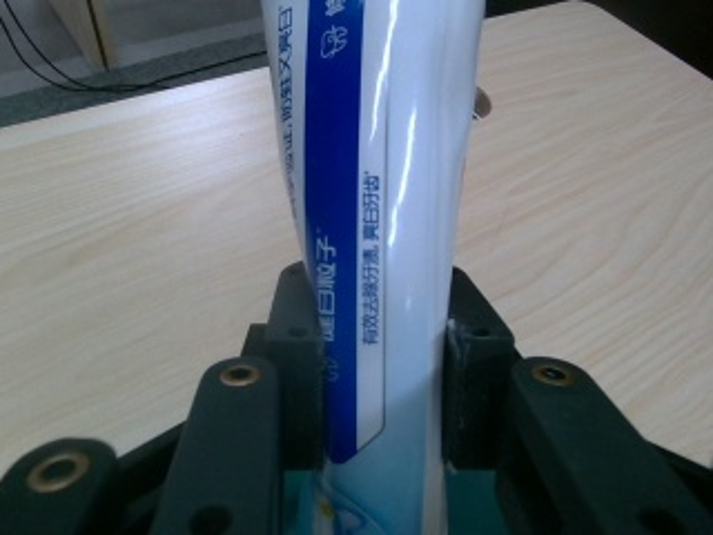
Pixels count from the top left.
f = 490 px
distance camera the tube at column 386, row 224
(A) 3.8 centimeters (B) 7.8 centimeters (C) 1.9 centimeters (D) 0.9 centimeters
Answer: (B) 7.8 centimeters
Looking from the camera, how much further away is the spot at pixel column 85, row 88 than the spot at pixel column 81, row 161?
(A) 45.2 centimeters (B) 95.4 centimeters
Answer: (B) 95.4 centimeters
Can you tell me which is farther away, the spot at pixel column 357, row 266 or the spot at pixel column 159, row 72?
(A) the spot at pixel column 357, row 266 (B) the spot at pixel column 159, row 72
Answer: (B) the spot at pixel column 159, row 72
